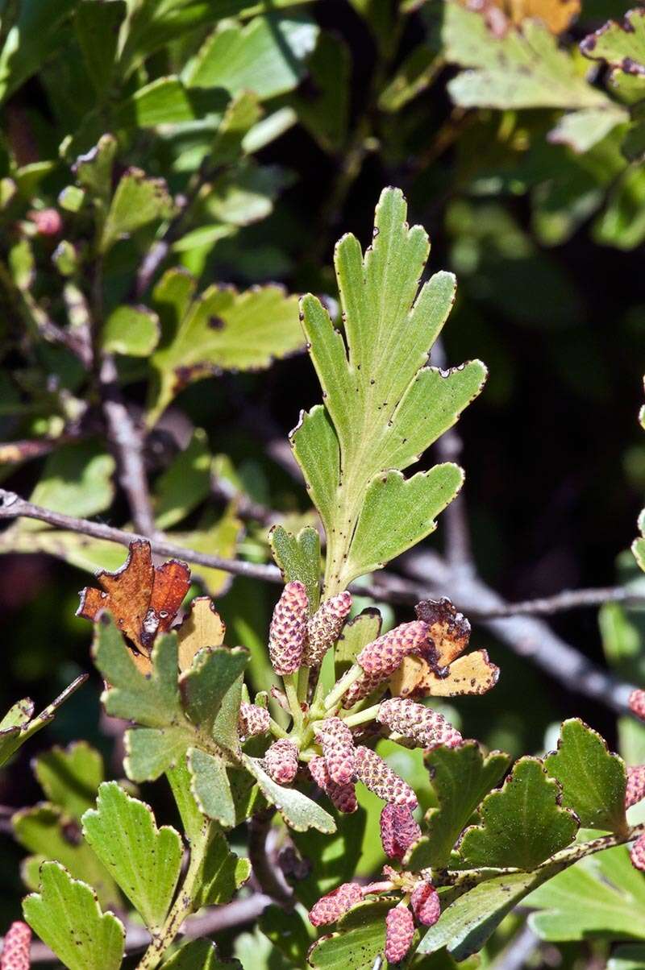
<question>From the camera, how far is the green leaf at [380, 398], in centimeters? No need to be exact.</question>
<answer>20</answer>
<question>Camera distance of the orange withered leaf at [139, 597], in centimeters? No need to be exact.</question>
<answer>19</answer>
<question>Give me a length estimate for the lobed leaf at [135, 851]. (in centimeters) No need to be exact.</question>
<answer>2</answer>
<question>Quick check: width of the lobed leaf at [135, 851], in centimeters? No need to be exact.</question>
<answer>1</answer>
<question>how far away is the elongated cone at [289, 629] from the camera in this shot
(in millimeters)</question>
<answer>189</answer>
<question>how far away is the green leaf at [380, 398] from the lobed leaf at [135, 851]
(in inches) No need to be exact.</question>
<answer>3</answer>
